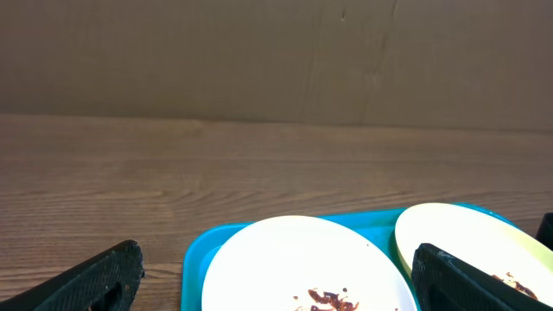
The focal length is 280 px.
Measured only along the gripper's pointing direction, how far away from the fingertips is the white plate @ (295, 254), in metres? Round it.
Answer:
0.15 metres
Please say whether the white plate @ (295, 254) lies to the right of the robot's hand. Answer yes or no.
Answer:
yes
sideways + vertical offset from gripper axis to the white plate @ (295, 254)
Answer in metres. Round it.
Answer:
right 0.02 metres; down 0.15 metres
